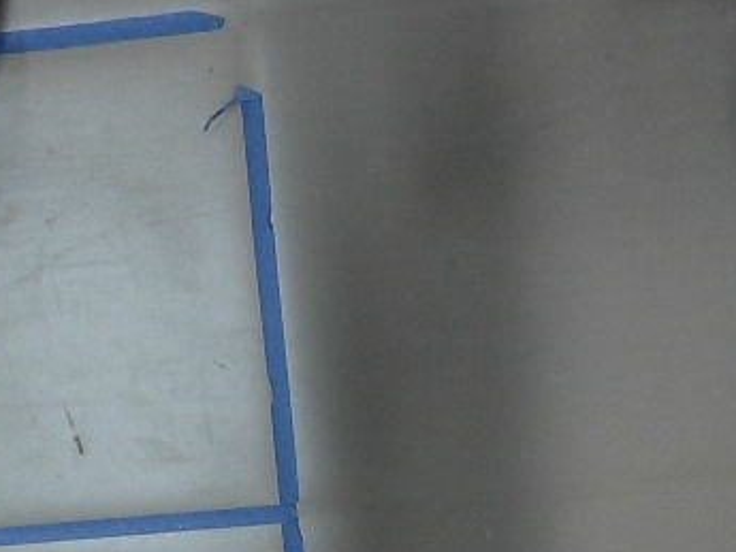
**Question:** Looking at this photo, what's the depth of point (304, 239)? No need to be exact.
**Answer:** Approximately 46cm

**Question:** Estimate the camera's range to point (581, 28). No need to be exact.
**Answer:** Approximately 46cm

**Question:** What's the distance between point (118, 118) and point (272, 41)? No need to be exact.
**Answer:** Approximately 8cm

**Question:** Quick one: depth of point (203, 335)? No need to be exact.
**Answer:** Approximately 47cm

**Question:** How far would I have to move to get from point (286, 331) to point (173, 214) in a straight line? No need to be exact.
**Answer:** Approximately 8cm

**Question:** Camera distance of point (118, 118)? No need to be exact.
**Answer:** Approximately 45cm

